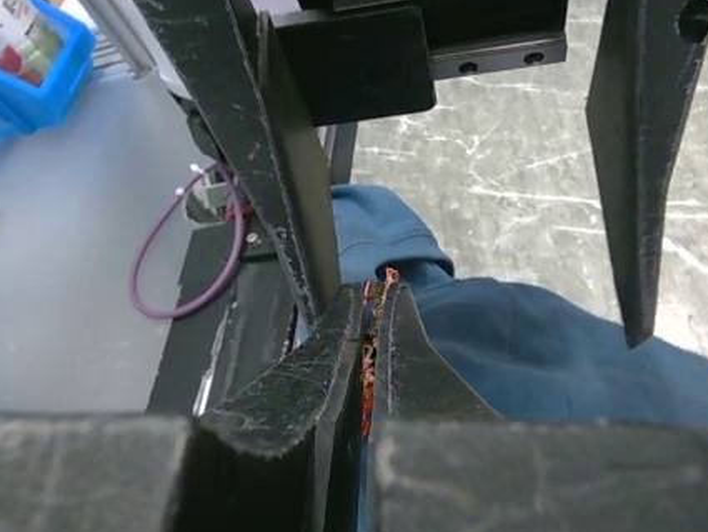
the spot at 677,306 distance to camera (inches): 17.3
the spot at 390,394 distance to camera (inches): 3.4
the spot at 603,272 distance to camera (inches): 18.6
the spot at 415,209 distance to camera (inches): 22.7
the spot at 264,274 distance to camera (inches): 23.4
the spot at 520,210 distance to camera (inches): 21.0
